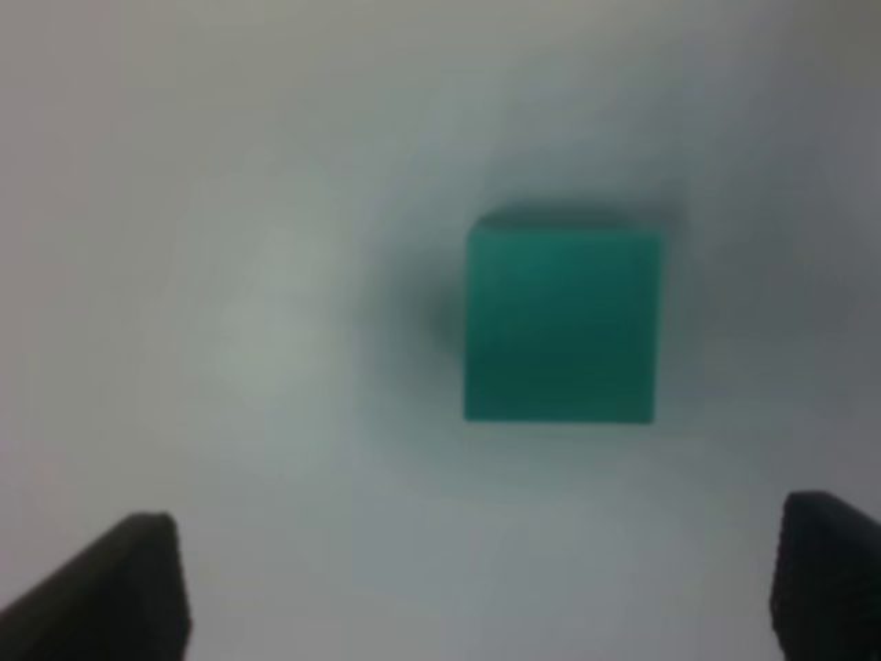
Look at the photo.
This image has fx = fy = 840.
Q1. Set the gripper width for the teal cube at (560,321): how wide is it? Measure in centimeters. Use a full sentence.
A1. The estimated width of the teal cube at (560,321) is 3.9 cm.

